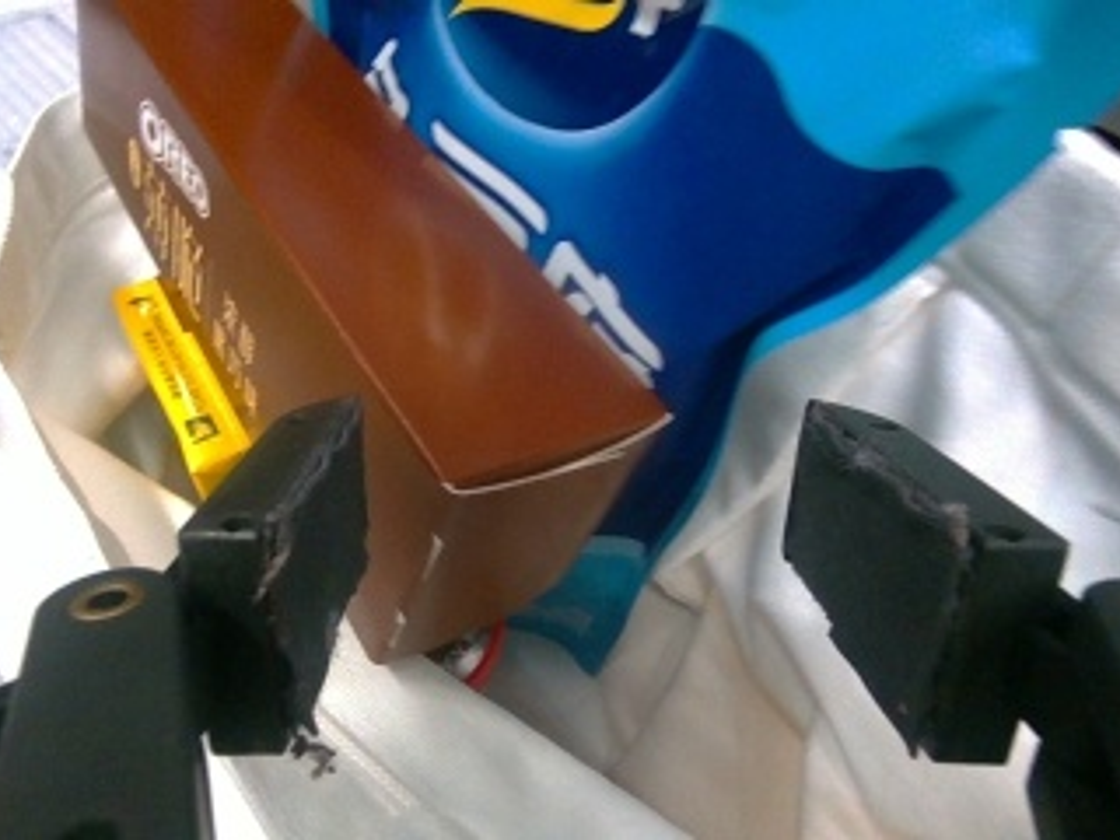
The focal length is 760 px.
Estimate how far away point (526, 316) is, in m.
0.138
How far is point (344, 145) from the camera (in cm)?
16.0
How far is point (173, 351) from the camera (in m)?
0.185
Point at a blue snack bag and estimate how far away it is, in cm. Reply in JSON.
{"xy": [729, 155], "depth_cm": 11.9}
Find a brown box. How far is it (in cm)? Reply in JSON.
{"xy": [358, 288], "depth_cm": 13.3}
